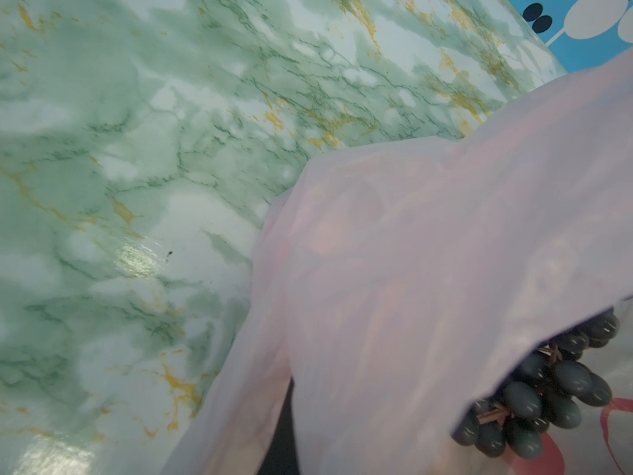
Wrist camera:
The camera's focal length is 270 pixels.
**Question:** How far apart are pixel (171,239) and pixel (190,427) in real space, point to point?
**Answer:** 8.1 cm

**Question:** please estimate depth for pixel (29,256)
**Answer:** 10.5 cm

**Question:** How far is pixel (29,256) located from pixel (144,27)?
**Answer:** 12.3 cm

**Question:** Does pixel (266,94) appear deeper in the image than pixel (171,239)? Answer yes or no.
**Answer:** yes

